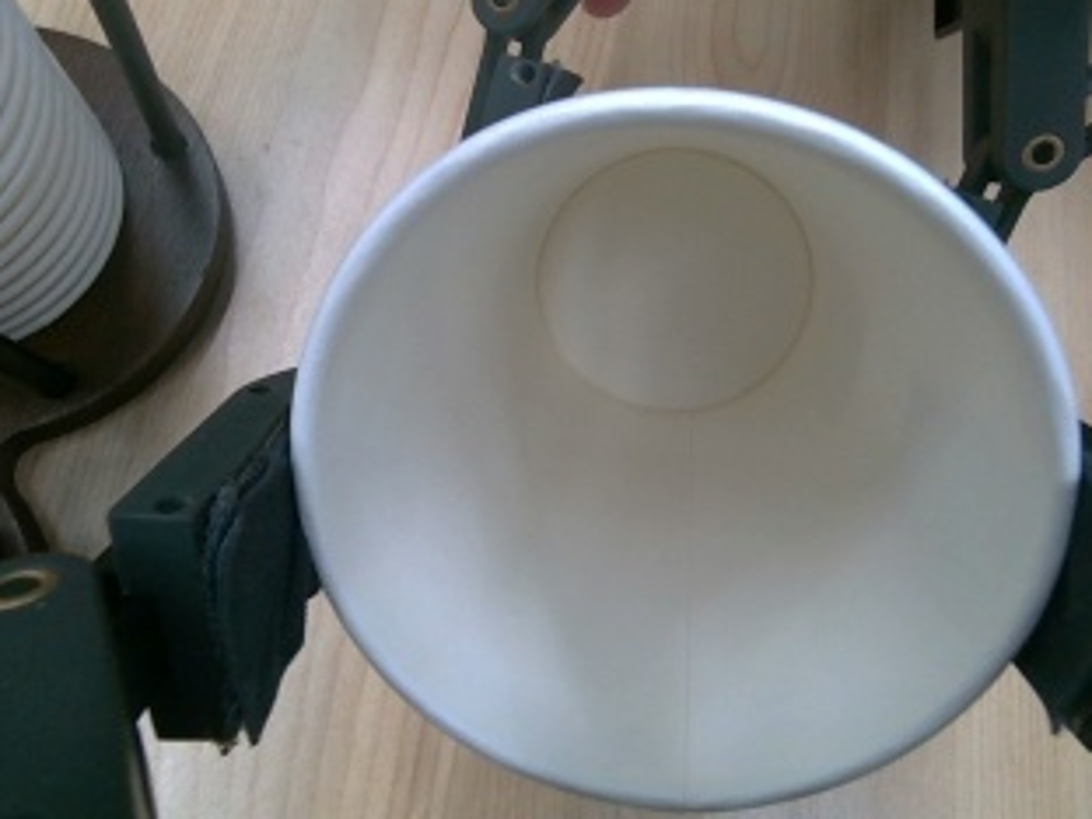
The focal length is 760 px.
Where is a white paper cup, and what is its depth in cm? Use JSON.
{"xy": [687, 414], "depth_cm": 12.8}
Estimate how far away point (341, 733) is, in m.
0.167
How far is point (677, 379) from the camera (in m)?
0.126
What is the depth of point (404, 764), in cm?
16.7
